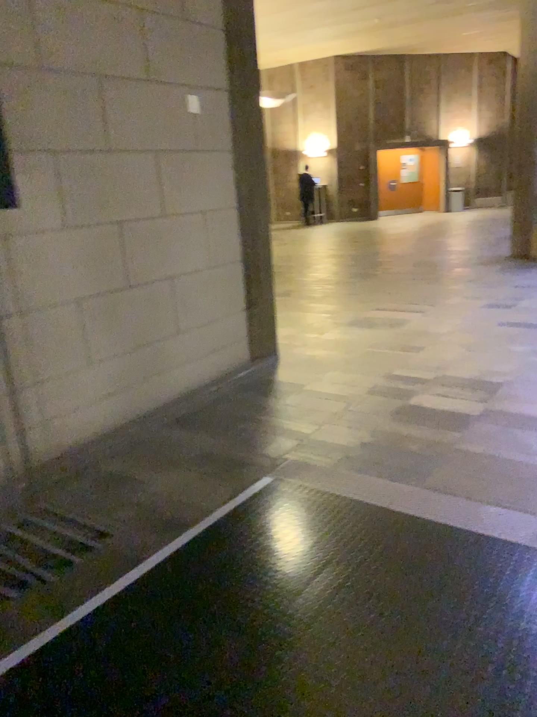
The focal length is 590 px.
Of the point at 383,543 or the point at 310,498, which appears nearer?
the point at 383,543

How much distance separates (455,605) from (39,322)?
2443 mm

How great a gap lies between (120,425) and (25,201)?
1433mm

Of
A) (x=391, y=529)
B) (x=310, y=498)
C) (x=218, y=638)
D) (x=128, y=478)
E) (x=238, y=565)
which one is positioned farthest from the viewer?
(x=128, y=478)

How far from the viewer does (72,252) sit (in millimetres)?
3346

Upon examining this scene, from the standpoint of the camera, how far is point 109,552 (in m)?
2.48

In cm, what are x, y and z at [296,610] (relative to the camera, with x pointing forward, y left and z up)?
(196, -10, -86)

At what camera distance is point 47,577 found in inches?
91.3

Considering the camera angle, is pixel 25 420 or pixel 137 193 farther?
pixel 137 193

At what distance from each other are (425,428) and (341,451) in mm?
559

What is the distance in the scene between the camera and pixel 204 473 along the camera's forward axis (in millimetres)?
3102

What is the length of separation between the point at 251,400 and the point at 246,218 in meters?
1.46

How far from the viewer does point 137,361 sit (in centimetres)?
386

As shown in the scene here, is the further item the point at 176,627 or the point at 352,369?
the point at 352,369

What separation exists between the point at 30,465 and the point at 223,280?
2021mm

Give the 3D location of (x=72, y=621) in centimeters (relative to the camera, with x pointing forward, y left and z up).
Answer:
(192, 63, -88)

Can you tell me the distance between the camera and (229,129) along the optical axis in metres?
4.38

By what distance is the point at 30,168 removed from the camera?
10.1ft

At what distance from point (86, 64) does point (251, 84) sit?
1.48 metres

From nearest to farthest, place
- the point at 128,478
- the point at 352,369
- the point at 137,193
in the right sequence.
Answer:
the point at 128,478, the point at 137,193, the point at 352,369

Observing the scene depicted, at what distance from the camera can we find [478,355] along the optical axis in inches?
181

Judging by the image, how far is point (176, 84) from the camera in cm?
387

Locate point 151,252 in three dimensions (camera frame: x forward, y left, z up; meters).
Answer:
(3.86, 0.76, 0.64)
